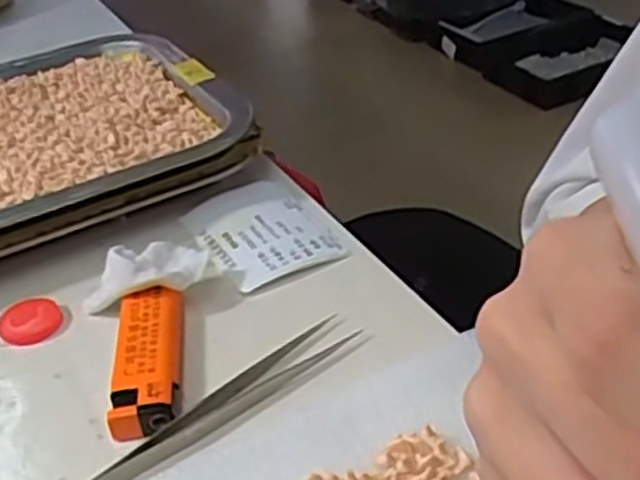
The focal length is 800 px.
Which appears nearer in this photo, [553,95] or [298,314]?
[298,314]

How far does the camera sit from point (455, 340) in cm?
30.2

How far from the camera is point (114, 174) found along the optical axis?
0.373 meters

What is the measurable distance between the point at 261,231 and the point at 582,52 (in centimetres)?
205.2

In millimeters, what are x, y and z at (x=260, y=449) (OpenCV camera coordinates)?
(-20, 70, 271)

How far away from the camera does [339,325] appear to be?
1.048 feet

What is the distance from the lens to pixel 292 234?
14.55 inches

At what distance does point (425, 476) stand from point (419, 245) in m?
0.455

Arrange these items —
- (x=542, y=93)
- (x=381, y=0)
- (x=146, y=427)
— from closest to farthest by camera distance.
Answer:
(x=146, y=427) < (x=542, y=93) < (x=381, y=0)

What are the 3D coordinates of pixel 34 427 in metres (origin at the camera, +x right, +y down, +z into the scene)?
(-0.103, 0.068, 0.292)

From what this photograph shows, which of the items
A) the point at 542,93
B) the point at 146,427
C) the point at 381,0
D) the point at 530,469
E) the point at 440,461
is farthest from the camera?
the point at 381,0

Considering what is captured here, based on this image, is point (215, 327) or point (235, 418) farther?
point (215, 327)

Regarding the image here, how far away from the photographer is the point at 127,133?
41.2cm

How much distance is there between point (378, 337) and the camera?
0.314 metres

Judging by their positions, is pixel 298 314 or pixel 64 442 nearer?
pixel 64 442

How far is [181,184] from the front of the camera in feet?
1.252

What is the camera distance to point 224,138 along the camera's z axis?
389 mm

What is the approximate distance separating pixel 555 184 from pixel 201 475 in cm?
20.1

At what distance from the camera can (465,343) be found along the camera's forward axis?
30.0 centimetres

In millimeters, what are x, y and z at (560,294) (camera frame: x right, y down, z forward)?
(41, 9, 136)

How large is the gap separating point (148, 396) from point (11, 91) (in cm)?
26.1

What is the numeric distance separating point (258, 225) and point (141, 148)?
2.87 inches

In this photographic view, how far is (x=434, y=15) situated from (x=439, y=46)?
0.120 metres
